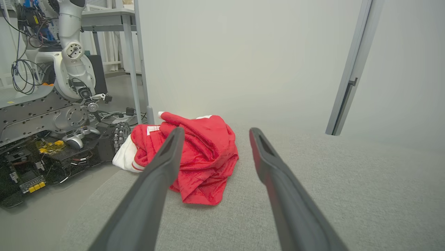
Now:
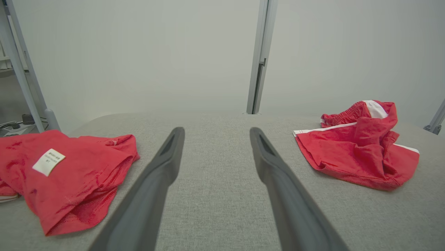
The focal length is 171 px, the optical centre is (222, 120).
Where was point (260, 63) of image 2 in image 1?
[349, 82]
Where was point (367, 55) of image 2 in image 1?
out of view
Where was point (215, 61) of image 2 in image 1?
[298, 78]
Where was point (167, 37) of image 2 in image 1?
[256, 53]
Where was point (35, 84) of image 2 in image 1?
[145, 85]
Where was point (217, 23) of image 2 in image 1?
[307, 41]
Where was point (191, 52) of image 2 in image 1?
[276, 68]
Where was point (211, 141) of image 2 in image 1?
[303, 156]
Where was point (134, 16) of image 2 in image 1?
[230, 35]
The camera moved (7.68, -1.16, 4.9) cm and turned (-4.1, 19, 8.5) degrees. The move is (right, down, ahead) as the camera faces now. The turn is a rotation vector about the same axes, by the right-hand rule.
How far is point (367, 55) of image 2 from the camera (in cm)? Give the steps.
Same point in image 1: out of view, so can't triangulate
Estimated depth ≈ 76.0 cm
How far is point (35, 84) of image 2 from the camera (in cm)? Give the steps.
Same point in image 1: (145, 85)
Lens distortion: too large to triangulate
Estimated depth ≈ 73.5 cm
